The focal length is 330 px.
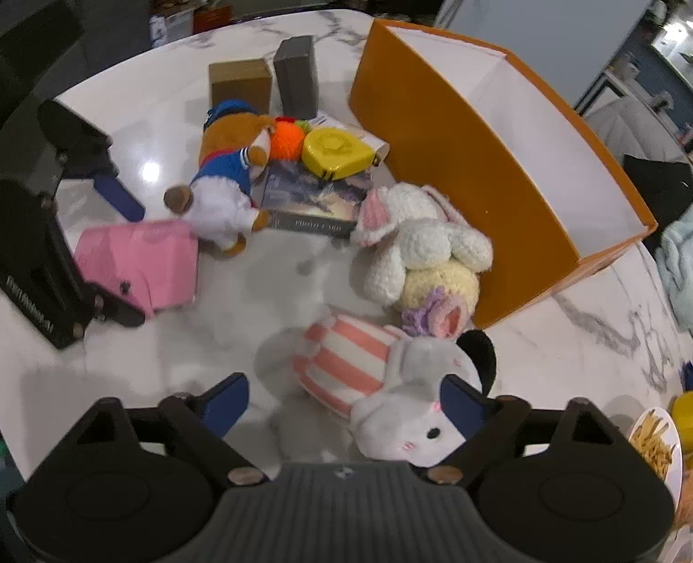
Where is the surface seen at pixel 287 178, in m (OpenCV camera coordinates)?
(-0.047, -0.083, 0.262)

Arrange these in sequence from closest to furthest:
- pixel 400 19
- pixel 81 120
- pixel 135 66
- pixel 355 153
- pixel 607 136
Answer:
pixel 81 120, pixel 355 153, pixel 135 66, pixel 607 136, pixel 400 19

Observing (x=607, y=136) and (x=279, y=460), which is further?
(x=607, y=136)

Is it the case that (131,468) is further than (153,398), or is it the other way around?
(153,398)

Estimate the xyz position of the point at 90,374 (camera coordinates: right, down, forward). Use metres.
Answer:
(-0.182, 0.063, 0.183)

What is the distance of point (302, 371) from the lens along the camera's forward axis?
178 millimetres

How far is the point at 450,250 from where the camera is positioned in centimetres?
20.5

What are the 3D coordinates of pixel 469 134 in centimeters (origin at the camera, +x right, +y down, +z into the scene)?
(8.8, -10.7, 21.7)

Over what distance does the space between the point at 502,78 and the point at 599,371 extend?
1.283 feet

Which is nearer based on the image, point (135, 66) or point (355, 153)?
point (355, 153)

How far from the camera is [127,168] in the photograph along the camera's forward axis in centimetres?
26.4

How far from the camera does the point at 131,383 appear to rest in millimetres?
190

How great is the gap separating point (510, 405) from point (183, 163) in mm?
315

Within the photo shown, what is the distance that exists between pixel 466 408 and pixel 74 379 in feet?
0.818

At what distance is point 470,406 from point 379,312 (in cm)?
15.7

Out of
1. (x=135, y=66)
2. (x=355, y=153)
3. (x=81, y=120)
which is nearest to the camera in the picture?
(x=81, y=120)

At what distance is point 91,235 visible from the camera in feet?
0.658

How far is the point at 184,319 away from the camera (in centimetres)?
21.9

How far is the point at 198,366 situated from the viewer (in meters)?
0.208

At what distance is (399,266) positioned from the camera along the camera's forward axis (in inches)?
8.20

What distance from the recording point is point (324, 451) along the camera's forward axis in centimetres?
20.2

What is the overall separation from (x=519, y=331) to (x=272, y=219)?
23.5 cm

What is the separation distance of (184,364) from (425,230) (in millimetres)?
179
